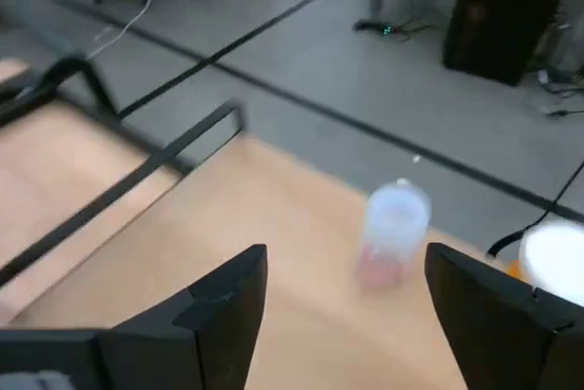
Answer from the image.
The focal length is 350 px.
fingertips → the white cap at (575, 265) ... 11.3 cm
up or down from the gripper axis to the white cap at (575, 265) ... down
